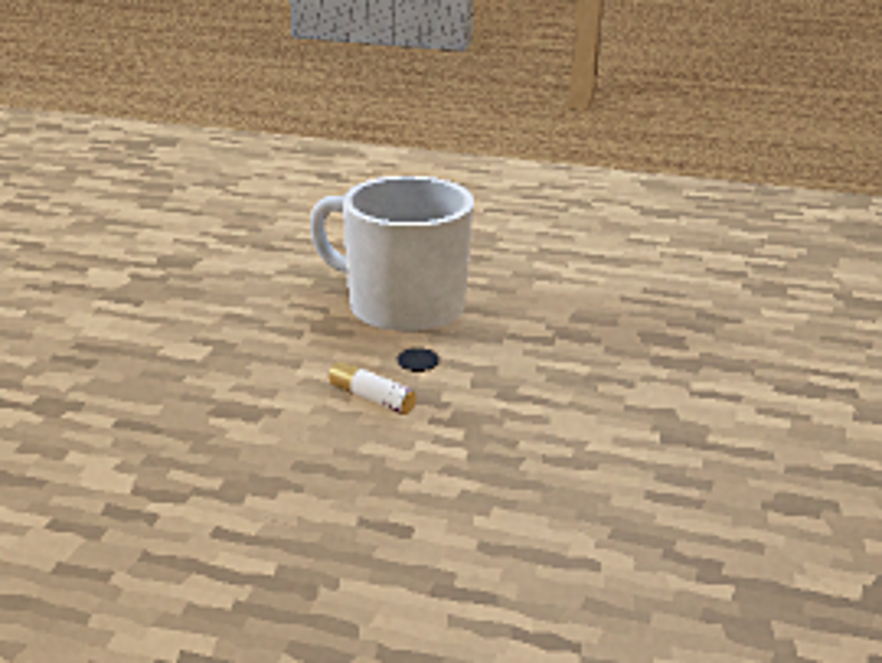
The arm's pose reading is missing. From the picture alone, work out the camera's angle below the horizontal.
roughly 29 deg
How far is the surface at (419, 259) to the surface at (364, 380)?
roughly 3.5 in
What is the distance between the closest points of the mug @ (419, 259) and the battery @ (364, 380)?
roughly 2.4 in
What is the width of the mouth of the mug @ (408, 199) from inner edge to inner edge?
roughly 2.7 in
